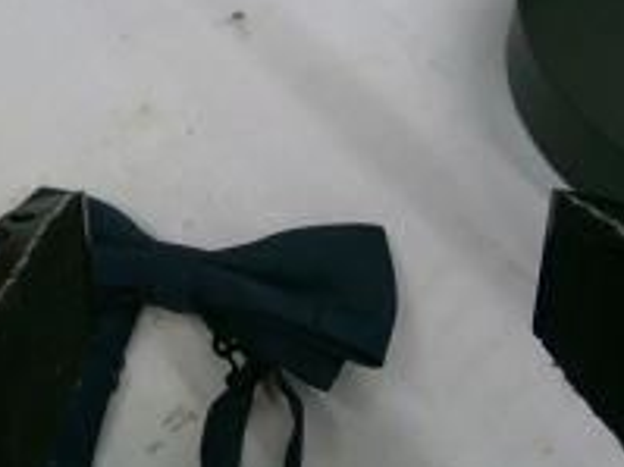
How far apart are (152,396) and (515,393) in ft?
0.317

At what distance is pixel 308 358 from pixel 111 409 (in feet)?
0.198

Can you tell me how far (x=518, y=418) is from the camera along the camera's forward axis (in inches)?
7.00

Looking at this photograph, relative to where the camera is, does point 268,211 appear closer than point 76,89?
Yes

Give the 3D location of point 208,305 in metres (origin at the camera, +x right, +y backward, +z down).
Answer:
(-0.028, -0.183, 0.019)

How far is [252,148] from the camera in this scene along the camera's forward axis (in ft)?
0.731

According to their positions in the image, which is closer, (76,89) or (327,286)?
(327,286)

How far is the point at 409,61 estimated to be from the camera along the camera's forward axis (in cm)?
23.2

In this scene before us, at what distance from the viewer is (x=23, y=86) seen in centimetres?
24.7

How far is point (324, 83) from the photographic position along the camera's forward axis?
0.232m

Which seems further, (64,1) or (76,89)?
(64,1)

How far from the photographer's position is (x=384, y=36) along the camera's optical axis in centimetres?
23.8

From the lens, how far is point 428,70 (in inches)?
9.02

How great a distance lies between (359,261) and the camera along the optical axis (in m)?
0.190

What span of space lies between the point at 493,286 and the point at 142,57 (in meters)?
0.148

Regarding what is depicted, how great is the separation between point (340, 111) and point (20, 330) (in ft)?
0.540

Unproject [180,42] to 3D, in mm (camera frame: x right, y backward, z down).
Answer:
(-49, -248, -71)
